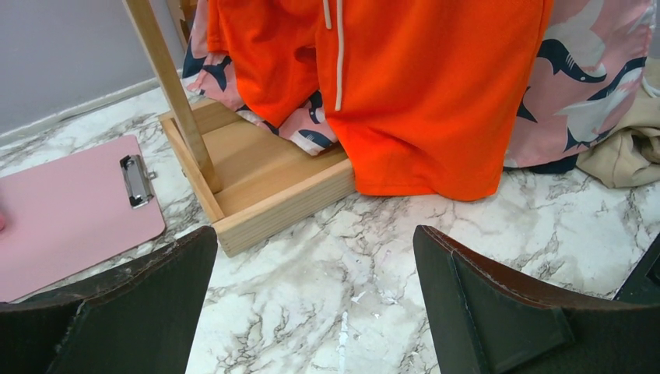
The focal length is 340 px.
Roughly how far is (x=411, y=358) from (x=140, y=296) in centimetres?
29.7

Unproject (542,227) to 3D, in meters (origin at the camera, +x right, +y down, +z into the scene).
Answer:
(0.261, 0.045, 0.415)

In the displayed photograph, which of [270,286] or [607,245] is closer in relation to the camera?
[270,286]

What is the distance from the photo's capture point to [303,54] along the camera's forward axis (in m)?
0.48

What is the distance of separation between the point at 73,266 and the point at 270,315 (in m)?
0.24

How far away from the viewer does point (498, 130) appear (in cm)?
38.5

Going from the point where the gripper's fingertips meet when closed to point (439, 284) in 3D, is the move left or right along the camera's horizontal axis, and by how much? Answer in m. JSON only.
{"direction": "right", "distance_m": 0.044}

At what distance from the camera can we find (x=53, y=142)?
0.52 m

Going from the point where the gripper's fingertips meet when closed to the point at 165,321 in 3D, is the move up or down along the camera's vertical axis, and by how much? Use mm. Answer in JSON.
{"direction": "down", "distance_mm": 21}

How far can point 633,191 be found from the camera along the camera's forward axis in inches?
17.76

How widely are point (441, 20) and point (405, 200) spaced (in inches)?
8.43

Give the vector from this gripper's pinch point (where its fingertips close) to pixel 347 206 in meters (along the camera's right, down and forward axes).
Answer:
(0.026, 0.001, 0.288)

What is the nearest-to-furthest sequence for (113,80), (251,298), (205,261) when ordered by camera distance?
1. (205,261)
2. (251,298)
3. (113,80)

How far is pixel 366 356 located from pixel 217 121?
39.3cm

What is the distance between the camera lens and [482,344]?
85 millimetres

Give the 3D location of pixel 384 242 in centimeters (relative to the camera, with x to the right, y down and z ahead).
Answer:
(6.2, 6.2, 40.3)

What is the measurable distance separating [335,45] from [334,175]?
0.488 ft

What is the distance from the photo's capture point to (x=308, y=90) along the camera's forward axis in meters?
0.50

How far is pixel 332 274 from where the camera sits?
1.235 feet

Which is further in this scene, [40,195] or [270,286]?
[40,195]

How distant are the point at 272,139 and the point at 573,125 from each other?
15.72 inches

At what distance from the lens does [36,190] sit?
455mm

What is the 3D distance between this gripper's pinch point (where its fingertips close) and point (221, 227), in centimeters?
23.4

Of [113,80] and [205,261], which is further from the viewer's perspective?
[113,80]

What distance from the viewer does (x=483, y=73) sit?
0.35 metres

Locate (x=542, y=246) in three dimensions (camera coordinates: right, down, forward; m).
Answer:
(0.249, 0.066, 0.398)

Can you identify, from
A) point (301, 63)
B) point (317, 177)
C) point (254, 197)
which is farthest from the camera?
point (301, 63)
